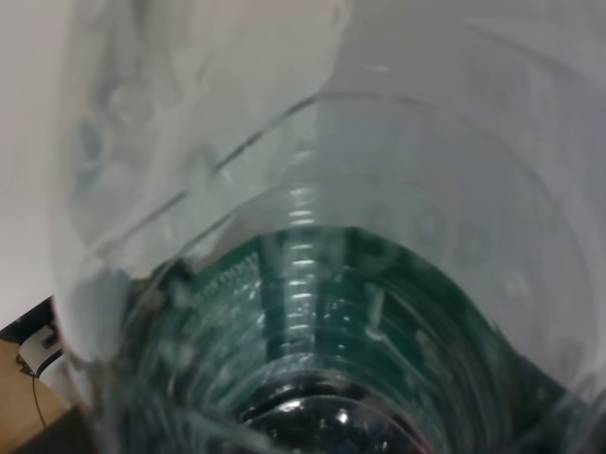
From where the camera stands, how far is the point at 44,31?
22.2 centimetres

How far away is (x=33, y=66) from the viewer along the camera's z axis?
232 millimetres

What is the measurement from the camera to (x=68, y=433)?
8.6 cm

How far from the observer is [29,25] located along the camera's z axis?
215mm

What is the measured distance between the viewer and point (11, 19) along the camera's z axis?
208 mm

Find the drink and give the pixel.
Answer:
(312,313)

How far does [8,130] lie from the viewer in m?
0.250
